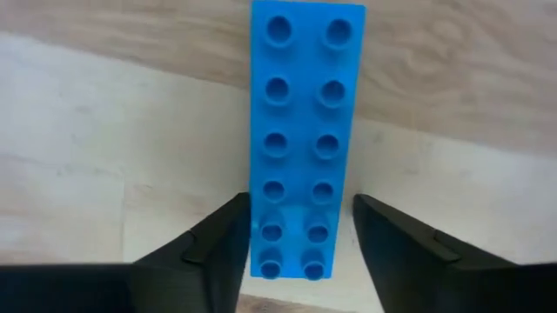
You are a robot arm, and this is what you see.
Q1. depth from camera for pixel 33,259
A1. Approximately 4.1 in

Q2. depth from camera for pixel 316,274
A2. Approximately 4.2 in

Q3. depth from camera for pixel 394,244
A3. Approximately 3.0 in

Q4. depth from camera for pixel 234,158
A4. Approximately 3.8 in

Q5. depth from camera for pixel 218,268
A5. Approximately 2.6 in

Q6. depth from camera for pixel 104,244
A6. Approximately 4.1 in

